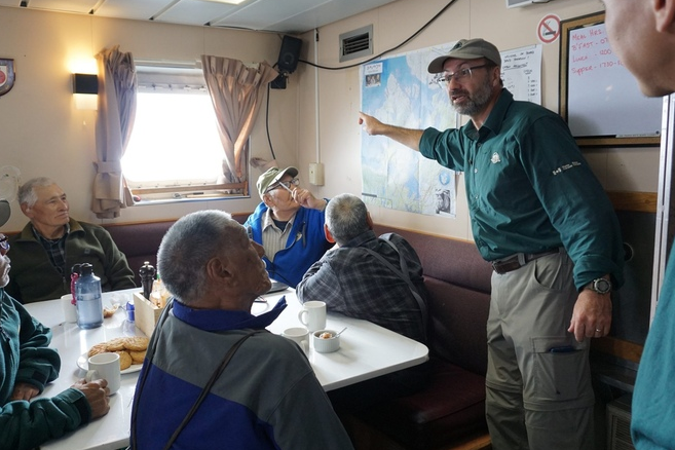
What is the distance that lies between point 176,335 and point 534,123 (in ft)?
5.16

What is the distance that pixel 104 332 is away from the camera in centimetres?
211

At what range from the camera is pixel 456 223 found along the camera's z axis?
10.3 ft

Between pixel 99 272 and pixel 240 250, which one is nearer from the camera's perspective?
pixel 240 250

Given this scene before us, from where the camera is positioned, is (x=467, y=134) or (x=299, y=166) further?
(x=299, y=166)

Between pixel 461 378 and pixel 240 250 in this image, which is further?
pixel 461 378

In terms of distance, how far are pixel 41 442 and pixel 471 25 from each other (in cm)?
277

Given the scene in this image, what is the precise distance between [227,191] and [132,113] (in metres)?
1.03

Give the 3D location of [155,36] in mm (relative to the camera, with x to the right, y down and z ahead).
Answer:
(-1395, -1446, 3924)

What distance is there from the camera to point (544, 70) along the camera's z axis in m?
2.59

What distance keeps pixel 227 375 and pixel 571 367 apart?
1.47 m

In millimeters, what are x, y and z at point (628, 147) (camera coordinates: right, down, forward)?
(1237, -332, 2273)

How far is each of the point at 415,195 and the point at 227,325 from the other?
7.78 ft

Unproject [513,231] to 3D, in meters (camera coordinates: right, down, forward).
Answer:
(0.71, 0.03, 2.14)

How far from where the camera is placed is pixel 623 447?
7.17ft

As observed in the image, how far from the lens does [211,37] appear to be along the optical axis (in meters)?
4.16

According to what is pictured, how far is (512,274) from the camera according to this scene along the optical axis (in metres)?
2.15

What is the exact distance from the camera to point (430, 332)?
2797 mm

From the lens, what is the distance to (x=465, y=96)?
2274 mm

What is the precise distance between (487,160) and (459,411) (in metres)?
1.06

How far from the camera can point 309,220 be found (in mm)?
3308

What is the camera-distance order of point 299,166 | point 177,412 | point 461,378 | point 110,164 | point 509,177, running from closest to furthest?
point 177,412 < point 509,177 < point 461,378 < point 110,164 < point 299,166

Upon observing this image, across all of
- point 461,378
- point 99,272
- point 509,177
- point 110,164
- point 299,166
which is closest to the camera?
point 509,177
